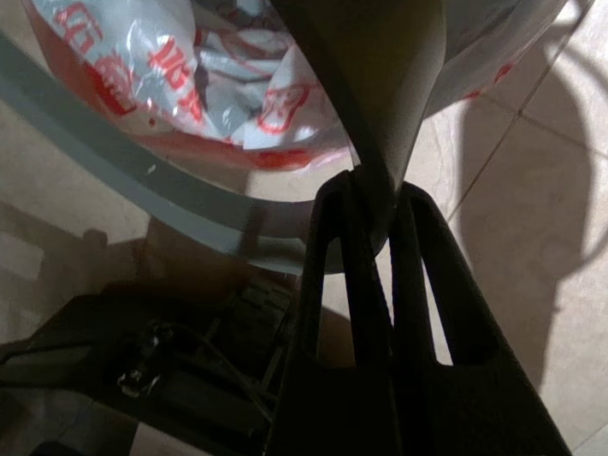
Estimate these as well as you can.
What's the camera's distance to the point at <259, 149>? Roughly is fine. 27 centimeters.
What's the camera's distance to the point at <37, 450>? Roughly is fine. 53 centimeters.
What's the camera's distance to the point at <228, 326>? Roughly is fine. 58 centimeters.
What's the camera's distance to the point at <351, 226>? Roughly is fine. 11 centimeters.
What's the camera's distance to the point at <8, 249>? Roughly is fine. 79 centimeters.
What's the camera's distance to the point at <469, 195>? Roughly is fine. 54 centimeters.
